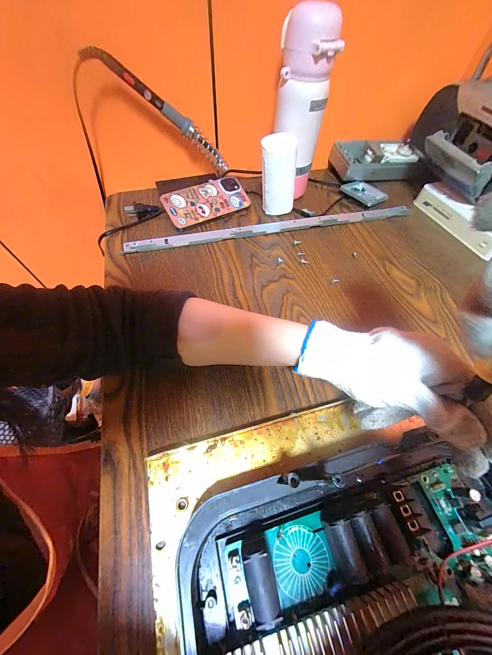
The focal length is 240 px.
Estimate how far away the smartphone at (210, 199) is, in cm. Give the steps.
Edges: (167, 214), (244, 190)
Physical span parallel to the image plane ~ 13.8 cm
Span in pixels = sqrt((244 - 167)**2 + (214 - 190)**2) = 81 px
Distance from the camera = focal length * physical span / span in pixels = 240 * 13.8 / 81 = 40.9 cm
